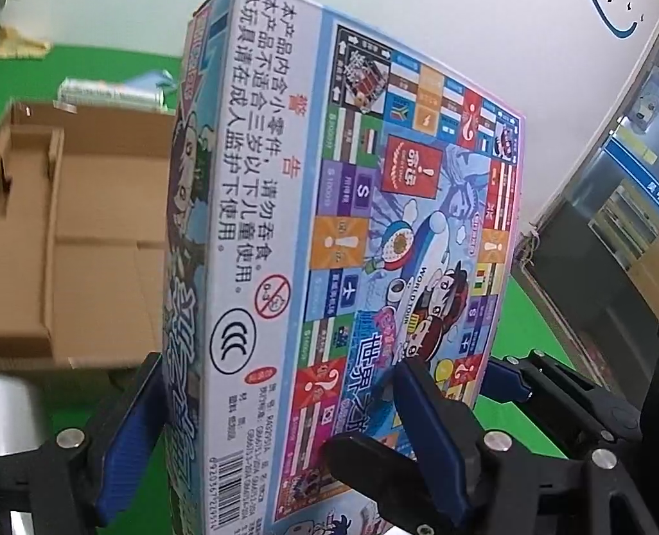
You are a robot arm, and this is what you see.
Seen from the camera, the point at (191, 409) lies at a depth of 8.0 cm.
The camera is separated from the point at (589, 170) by 208.2 cm.
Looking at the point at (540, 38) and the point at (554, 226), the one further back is the point at (554, 226).
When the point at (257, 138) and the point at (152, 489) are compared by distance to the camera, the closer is the point at (257, 138).
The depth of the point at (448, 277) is 11.7 cm.
